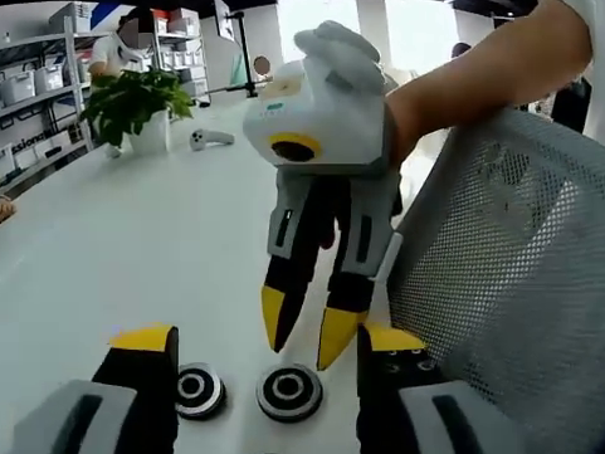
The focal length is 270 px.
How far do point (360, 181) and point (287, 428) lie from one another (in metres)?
0.165

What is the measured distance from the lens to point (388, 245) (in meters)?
0.145

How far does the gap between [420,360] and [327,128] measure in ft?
0.348

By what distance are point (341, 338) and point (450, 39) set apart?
250.42 inches

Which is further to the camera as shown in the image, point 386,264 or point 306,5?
point 306,5

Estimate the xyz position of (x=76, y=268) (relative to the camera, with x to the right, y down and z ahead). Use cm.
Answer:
(-31.1, 6.6, 26.8)

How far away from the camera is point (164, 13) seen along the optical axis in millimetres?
3005

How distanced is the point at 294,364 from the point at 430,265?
5.66 inches

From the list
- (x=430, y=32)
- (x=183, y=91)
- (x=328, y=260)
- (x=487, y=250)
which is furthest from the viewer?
(x=430, y=32)

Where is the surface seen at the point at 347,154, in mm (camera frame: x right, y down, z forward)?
(24, -37, 131)

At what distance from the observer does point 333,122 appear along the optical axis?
0.114 metres

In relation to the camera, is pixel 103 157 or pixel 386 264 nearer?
pixel 386 264

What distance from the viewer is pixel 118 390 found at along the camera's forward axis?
0.049 meters

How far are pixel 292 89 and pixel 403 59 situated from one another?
5882mm

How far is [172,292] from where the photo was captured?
244 millimetres

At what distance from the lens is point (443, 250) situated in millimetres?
211

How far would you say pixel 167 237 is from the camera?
329 millimetres

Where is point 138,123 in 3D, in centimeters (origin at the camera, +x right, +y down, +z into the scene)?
(-46.1, -28.9, 60.8)

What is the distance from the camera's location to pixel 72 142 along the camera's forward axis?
178.9 cm

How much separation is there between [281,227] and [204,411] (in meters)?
0.138

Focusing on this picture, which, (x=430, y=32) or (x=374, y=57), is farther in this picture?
(x=430, y=32)

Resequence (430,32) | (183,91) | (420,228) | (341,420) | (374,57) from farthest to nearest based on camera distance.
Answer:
1. (430,32)
2. (183,91)
3. (420,228)
4. (341,420)
5. (374,57)

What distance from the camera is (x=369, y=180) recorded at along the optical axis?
0.499 feet
